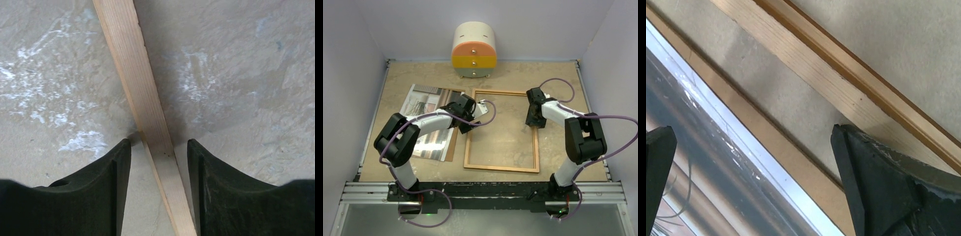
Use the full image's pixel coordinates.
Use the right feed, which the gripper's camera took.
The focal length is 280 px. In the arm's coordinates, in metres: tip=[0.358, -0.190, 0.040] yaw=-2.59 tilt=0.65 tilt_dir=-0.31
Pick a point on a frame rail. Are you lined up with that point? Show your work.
Frame rail: pixel (802, 43)
Where the gripper would land if lowered straight down: (771, 115)
Error right in the image ≈ 0.018 m
Error up in the image ≈ 0.046 m
Image right, in the arm's axes = (cos(yaw), sin(yaw)) = (cos(-2.59), sin(-2.59)) = (-0.852, -0.524)
Image up, in the arm's axes = (-sin(yaw), cos(yaw)) = (0.524, -0.852)
Move = error right × image right + error up × image up = 0.018 × (-0.852, -0.524) + 0.046 × (0.524, -0.852) = (0.009, -0.049) m
Target = tip + move = (0.358, -0.190) + (0.009, -0.049) = (0.367, -0.239) m
Distance to move = √(0.009² + (-0.049)²) = 0.050 m
Lined up (within 0.02 m)? 0.050 ≥ 0.02, so no
